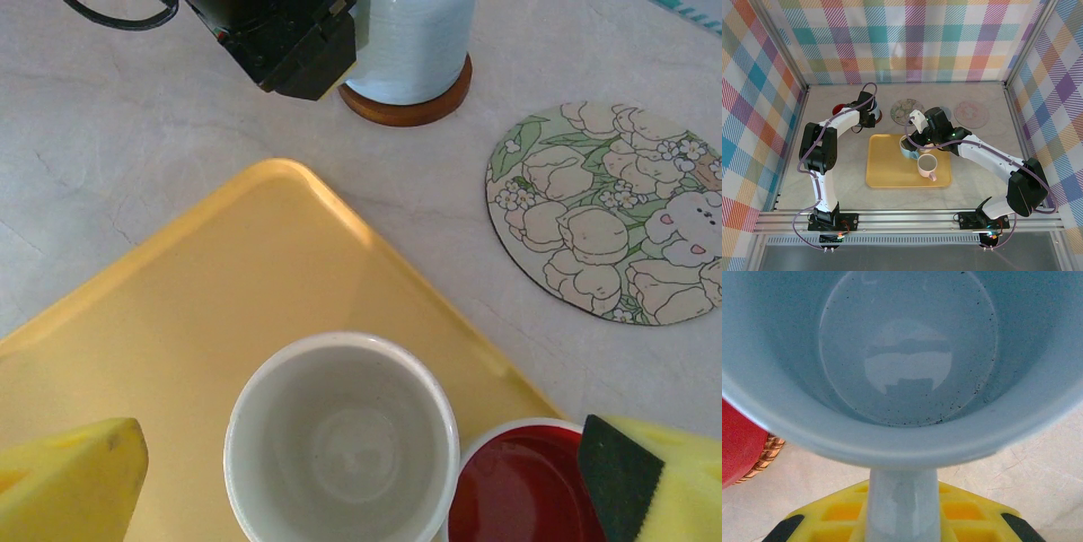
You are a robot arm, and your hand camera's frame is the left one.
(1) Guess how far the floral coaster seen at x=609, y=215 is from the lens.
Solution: Approximately 30.4 centimeters.
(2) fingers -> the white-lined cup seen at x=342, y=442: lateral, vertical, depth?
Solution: 0.9 centimeters to the left, 12.0 centimeters down and 11.1 centimeters forward in the gripper frame.
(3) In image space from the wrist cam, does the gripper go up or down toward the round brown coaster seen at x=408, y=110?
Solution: Looks like up.
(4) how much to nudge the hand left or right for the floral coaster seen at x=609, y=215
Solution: About 17.3 centimeters to the right.
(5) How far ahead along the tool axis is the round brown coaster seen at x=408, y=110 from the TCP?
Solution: About 29.0 centimeters.
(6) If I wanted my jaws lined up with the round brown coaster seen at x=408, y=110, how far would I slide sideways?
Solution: Estimate: 3.8 centimeters to the right.
